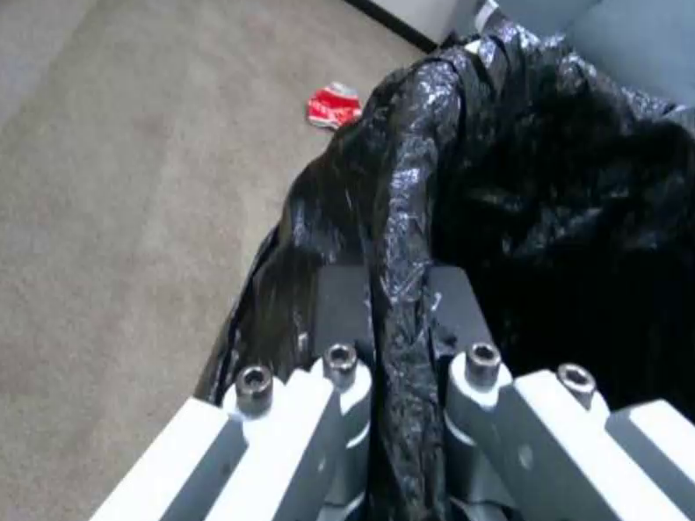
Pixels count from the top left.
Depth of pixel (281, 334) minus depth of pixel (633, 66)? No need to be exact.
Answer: roughly -1311 mm
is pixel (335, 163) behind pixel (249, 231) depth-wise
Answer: no
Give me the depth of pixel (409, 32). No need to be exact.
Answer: roughly 1902 mm
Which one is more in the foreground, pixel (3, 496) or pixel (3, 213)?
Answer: pixel (3, 496)
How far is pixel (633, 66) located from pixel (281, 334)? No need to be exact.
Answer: roughly 1714 mm
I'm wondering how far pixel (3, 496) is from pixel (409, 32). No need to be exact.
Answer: roughly 1880 mm
